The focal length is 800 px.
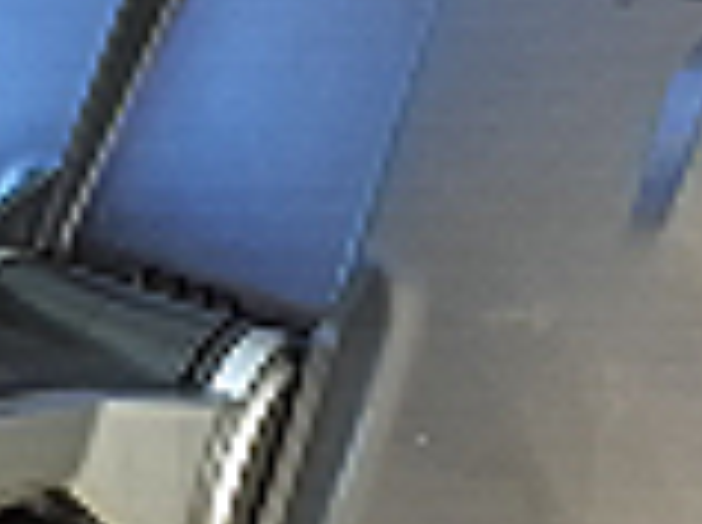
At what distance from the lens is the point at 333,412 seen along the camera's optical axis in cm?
38.3

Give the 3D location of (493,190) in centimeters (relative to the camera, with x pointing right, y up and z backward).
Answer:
(7.2, 3.6, -41.8)

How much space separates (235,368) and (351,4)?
260mm

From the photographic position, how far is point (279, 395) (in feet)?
1.182

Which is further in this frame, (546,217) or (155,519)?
(546,217)

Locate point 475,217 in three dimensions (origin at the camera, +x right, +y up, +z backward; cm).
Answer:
(6.3, 2.2, -41.6)

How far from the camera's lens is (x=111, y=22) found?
1.609 feet

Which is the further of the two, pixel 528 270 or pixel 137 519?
pixel 528 270

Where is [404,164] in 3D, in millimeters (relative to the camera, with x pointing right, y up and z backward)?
(27, 51, -429)

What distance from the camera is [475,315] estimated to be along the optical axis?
1.328 ft

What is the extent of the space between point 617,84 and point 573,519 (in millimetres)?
216

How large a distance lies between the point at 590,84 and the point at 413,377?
0.175 m

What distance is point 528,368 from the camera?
39.7 cm

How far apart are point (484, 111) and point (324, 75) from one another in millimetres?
109

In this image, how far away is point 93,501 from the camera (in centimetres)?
27.5

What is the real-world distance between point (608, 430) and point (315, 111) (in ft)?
0.795

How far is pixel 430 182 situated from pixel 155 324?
6.32 inches

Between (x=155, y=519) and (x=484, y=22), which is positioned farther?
(x=484, y=22)

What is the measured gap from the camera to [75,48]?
0.492 m

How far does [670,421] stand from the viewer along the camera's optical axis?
38.4cm

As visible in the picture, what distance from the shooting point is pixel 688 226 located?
1.305 ft
